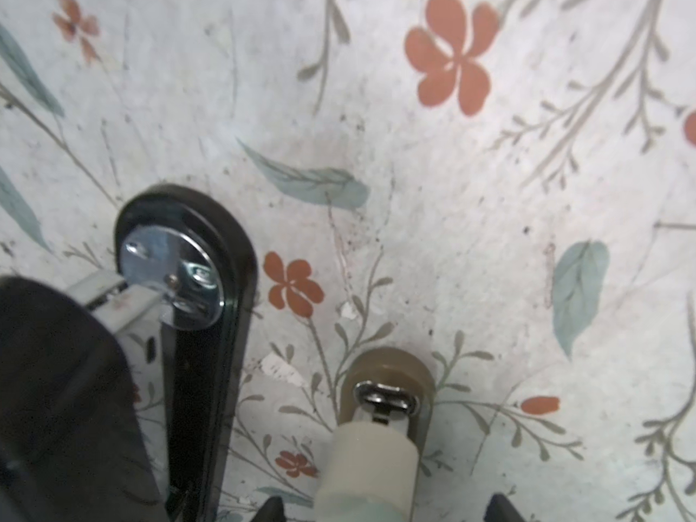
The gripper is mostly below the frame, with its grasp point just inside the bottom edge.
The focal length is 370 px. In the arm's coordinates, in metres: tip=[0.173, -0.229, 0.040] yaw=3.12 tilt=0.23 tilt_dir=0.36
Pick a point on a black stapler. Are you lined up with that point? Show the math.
Black stapler: pixel (195, 349)
Spot straight below the gripper: (381, 519)
Error right in the image ≈ -0.061 m
Error up in the image ≈ 0.027 m
Image right, in the arm's axes = (cos(yaw), sin(yaw)) = (cos(3.12), sin(3.12)) = (-1.000, 0.022)
Image up, in the arm's axes = (-sin(yaw), cos(yaw)) = (-0.022, -1.000)
Move = error right × image right + error up × image up = -0.061 × (-1.000, 0.022) + 0.027 × (-0.022, -1.000) = (0.060, -0.028) m
Target = tip + move = (0.173, -0.229) + (0.060, -0.028) = (0.233, -0.257) m
Length of the move = √(0.060² + (-0.028)²) = 0.066 m
Lined up (within 0.02 m)? 0.066 ≥ 0.02, so no
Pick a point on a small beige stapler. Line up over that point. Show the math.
Small beige stapler: pixel (370, 490)
Spot straight below the gripper: (381, 519)
Error right in the image ≈ 0.000 m
Error up in the image ≈ 0.022 m
Image right, in the arm's axes = (cos(yaw), sin(yaw)) = (cos(3.12), sin(3.12)) = (-1.000, 0.022)
Image up, in the arm's axes = (-sin(yaw), cos(yaw)) = (-0.022, -1.000)
Move = error right × image right + error up × image up = 0.000 × (-1.000, 0.022) + 0.022 × (-0.022, -1.000) = (0.000, -0.022) m
Target = tip + move = (0.173, -0.229) + (0.000, -0.022) = (0.173, -0.251) m
Length of the move = √(0.000² + (-0.022)²) = 0.022 m
Already lined up (within 0.02 m)? 0.022 ≥ 0.02, so no
